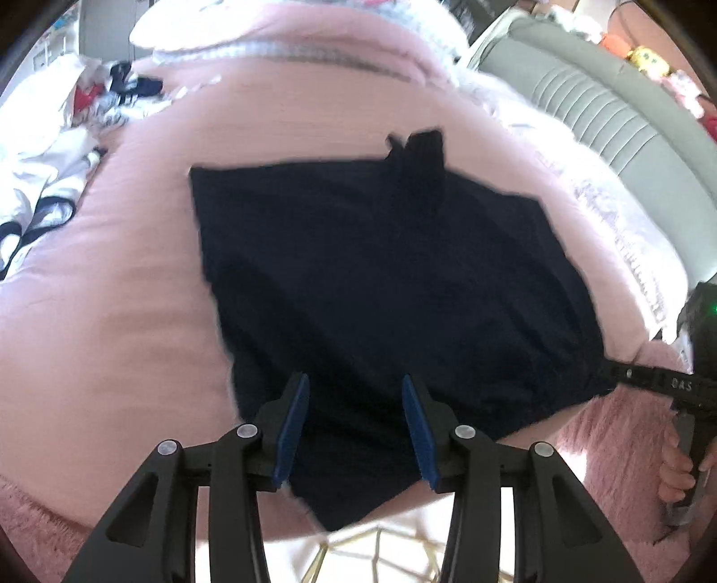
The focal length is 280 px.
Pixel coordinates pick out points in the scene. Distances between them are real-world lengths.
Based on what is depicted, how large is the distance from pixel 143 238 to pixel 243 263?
0.101 metres

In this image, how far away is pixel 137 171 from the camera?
0.206 metres

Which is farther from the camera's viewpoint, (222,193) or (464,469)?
(222,193)

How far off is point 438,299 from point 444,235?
0.068 metres

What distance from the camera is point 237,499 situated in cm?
5.0

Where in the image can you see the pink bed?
(112,292)

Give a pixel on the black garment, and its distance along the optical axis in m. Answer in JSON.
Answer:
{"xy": [381, 292], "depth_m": 0.175}

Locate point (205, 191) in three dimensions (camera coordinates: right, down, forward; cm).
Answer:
(-12.9, -9.7, 19.6)

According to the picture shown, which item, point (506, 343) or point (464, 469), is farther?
point (506, 343)

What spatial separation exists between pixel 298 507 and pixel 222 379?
8.0cm

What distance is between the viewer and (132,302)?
0.139m

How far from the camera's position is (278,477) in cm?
6.4

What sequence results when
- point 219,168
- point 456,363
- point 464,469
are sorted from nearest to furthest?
point 464,469, point 456,363, point 219,168

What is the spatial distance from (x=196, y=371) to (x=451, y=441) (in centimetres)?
13.3

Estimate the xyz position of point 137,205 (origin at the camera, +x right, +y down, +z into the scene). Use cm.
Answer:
(-20.1, -9.0, 18.1)

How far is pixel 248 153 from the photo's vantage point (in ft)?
0.795

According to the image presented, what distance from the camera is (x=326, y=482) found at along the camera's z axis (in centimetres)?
11.6

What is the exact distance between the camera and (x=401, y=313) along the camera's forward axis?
0.169m

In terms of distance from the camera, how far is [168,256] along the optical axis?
0.534ft
